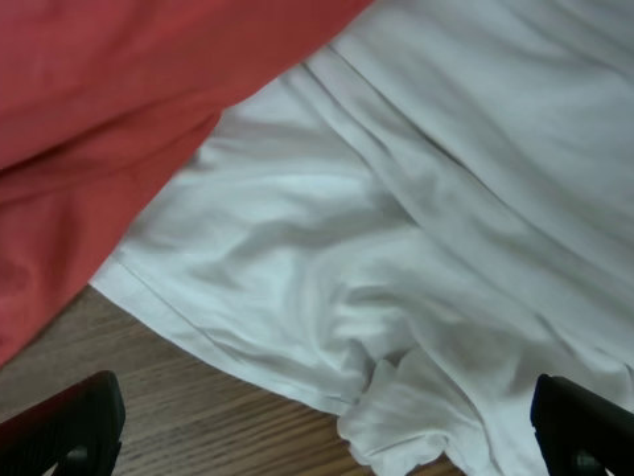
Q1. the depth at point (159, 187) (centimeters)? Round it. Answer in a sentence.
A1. Point (159, 187) has a depth from the camera of 18 centimeters.

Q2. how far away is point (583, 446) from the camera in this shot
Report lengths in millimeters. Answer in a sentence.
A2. The depth of point (583, 446) is 76 millimeters.

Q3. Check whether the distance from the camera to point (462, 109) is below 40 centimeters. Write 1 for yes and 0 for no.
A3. 1

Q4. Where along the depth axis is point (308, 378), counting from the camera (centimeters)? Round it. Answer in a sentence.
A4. The estimated depth of point (308, 378) from the camera is 20 centimeters.

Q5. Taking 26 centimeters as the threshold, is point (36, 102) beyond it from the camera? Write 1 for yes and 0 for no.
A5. 0

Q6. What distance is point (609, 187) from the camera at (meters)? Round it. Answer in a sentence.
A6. Point (609, 187) lies at roughly 0.18 meters from the camera.

